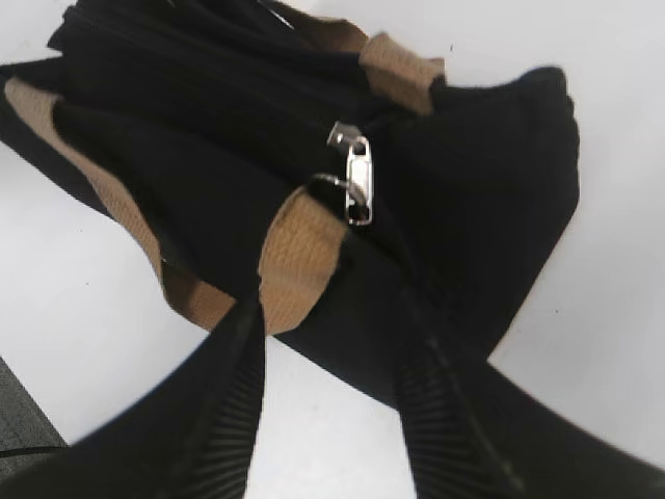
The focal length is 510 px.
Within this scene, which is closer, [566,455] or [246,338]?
[566,455]

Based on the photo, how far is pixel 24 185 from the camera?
440 millimetres

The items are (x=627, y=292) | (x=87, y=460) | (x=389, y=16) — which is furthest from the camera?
(x=389, y=16)

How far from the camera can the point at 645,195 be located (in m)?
0.30

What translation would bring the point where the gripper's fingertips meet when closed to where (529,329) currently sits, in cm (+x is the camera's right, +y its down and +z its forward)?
(11.7, 3.3, 18.3)

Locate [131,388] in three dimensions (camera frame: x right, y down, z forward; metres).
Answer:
(-0.146, 0.113, 0.368)

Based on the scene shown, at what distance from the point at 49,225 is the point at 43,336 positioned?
3.55 inches

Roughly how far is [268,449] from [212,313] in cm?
10.6

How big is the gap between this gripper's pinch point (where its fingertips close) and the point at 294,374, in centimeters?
23.4

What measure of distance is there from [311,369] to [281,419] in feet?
0.12

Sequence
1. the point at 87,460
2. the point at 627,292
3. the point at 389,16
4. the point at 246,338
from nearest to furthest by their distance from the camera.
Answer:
1. the point at 87,460
2. the point at 246,338
3. the point at 627,292
4. the point at 389,16

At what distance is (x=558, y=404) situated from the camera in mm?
291

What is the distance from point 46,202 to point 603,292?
1.384 feet

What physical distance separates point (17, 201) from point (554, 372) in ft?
1.43

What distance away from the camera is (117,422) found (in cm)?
7.1

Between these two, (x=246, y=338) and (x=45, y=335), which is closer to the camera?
(x=246, y=338)

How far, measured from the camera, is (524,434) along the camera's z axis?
0.224 feet

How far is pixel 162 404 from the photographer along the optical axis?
0.07 meters

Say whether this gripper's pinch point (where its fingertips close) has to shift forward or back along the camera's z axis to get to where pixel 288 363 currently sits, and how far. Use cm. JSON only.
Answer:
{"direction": "forward", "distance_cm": 22.5}

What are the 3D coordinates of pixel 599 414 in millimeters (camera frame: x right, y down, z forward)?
(145, 101, 282)

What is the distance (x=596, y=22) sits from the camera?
342mm

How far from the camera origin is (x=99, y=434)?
0.223 feet

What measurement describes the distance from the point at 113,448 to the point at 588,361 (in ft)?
0.94

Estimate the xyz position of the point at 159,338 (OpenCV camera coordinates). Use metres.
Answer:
(-0.127, 0.078, 0.371)

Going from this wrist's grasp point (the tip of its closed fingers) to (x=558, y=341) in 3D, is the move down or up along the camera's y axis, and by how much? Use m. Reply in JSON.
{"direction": "down", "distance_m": 0.039}

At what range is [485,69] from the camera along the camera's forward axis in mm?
358
